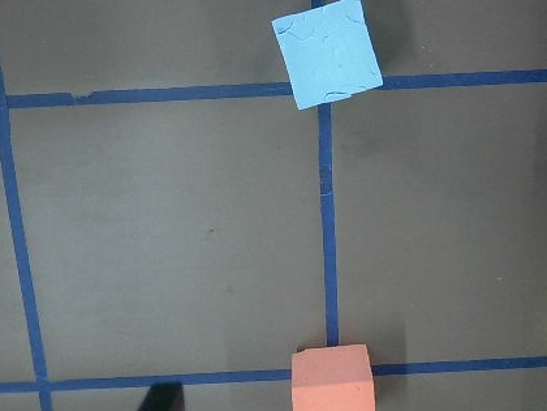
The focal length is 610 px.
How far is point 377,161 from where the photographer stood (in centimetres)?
46.2

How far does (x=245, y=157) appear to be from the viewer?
0.468 metres

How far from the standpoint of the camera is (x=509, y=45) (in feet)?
1.419

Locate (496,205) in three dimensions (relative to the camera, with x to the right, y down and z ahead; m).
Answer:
(0.176, 0.000, 0.466)

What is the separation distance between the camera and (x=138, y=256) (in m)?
0.495

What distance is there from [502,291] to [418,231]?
87 mm

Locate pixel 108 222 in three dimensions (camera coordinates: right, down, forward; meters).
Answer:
(-0.129, 0.013, 0.489)

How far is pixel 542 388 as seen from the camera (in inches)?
19.89

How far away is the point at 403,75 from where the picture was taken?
17.47 inches

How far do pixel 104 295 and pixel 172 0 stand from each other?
23.8 cm

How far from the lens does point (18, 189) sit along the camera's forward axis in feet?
1.594

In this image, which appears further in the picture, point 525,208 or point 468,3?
point 525,208

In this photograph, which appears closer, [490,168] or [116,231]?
[490,168]

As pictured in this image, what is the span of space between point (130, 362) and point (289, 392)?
0.134 m

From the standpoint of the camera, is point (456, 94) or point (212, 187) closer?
point (456, 94)

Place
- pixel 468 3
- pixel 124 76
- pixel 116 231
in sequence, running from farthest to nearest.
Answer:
pixel 116 231 → pixel 124 76 → pixel 468 3

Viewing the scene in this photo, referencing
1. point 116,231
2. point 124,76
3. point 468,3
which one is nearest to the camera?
point 468,3

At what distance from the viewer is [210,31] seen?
444mm

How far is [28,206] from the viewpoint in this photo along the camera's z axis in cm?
48.9

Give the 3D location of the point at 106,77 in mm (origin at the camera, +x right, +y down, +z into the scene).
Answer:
(-124, -95, 458)

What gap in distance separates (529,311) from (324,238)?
180 millimetres

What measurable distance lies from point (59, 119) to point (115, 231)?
96mm

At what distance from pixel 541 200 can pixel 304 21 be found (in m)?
0.236
